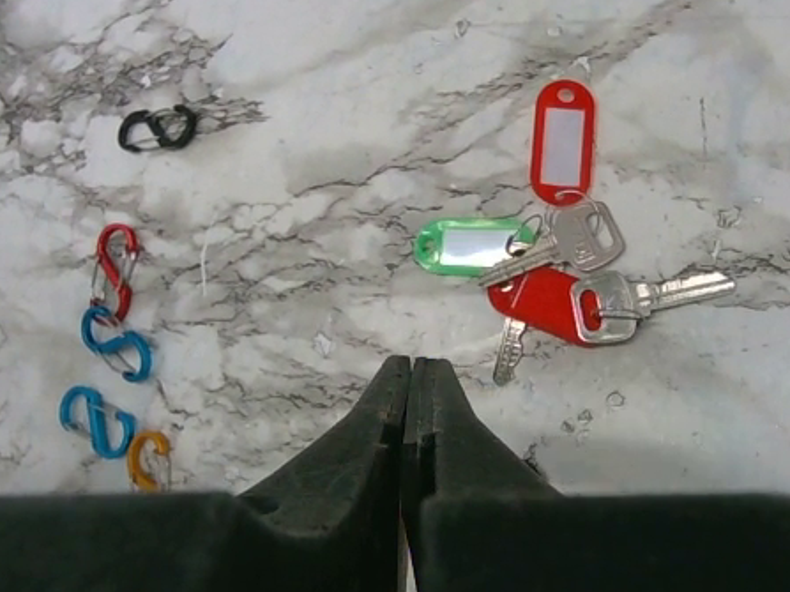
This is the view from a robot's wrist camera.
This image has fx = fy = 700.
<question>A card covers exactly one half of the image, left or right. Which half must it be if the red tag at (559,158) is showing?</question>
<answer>Left.</answer>
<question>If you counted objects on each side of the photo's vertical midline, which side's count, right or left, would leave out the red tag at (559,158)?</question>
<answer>Left.</answer>
